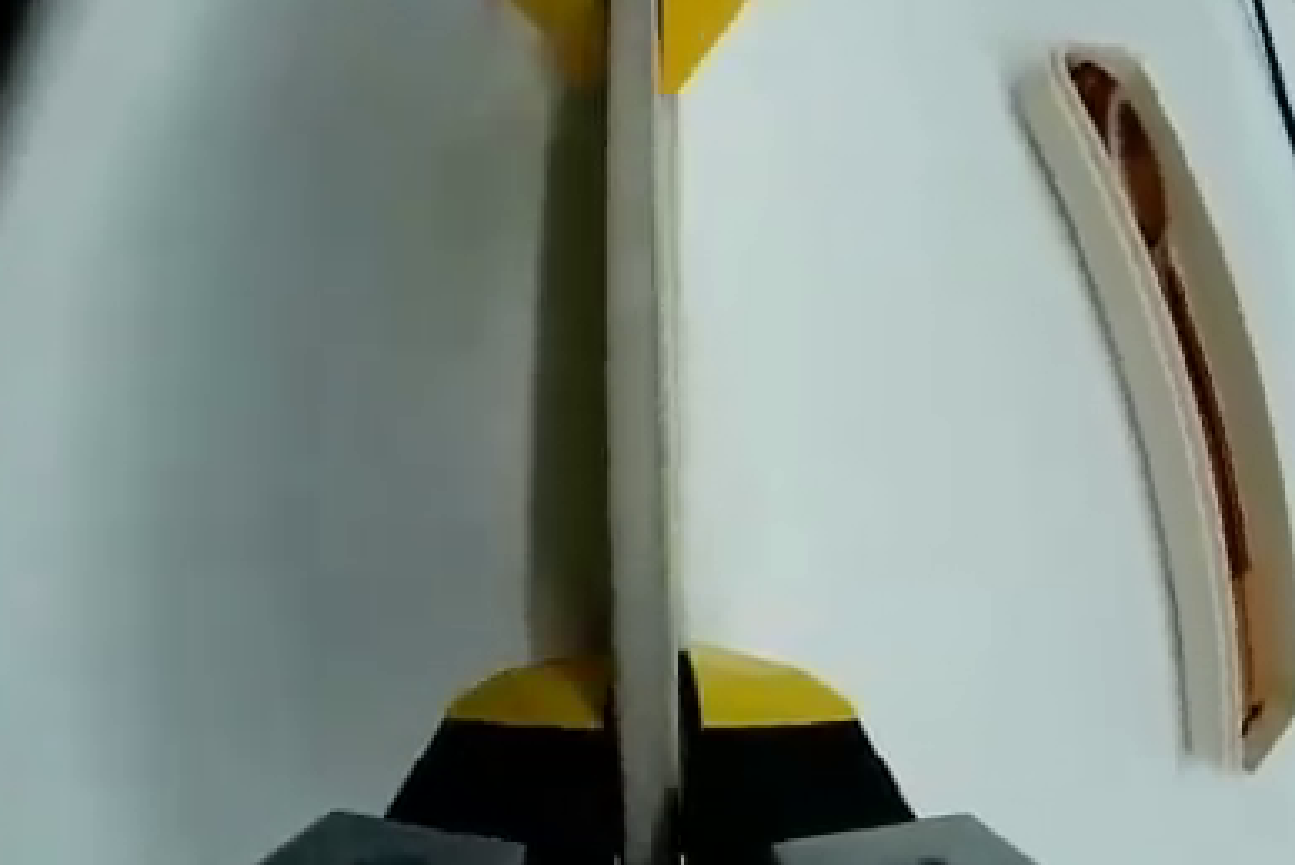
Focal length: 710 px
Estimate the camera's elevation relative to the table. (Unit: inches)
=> It's 5.2 in up.
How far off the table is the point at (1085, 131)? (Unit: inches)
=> Its height is 0.8 in.
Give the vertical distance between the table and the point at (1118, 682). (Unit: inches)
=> It's 0.0 in up.
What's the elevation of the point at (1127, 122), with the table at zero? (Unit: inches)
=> It's 0.7 in up.
